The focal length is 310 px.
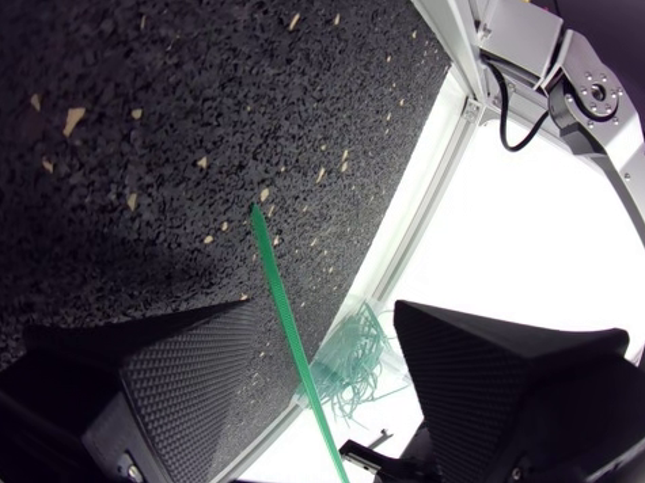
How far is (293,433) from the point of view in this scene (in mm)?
596

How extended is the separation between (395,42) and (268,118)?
89mm

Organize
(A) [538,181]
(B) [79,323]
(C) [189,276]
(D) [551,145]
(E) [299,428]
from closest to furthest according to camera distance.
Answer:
(B) [79,323] < (C) [189,276] < (D) [551,145] < (A) [538,181] < (E) [299,428]

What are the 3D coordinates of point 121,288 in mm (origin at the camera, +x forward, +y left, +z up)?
(74, 57, -14)

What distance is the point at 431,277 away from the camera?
2.361 feet

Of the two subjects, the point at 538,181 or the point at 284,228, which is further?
the point at 538,181

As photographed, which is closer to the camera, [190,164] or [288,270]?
[190,164]

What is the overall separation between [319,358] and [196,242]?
1.344 feet

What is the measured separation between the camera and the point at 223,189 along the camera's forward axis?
0.302 feet

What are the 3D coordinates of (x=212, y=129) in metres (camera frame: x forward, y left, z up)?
(0.074, 0.029, 0.029)

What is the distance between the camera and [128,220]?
0.217 feet

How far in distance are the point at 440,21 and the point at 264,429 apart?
0.575m

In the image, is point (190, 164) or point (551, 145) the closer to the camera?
point (190, 164)

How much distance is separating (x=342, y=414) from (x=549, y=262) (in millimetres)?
543

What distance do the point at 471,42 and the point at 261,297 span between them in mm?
217

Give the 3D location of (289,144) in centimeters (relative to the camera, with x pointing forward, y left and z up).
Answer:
(10.9, 1.2, 3.6)

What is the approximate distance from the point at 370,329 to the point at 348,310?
0.054 metres

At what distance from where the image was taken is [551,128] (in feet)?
1.432

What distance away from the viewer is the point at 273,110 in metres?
0.090

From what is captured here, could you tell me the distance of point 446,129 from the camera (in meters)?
0.452

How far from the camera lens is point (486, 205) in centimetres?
60.0

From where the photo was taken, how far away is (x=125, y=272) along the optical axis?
2.87 inches

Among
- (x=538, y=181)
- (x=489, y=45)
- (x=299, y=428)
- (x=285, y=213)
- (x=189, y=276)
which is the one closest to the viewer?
(x=189, y=276)
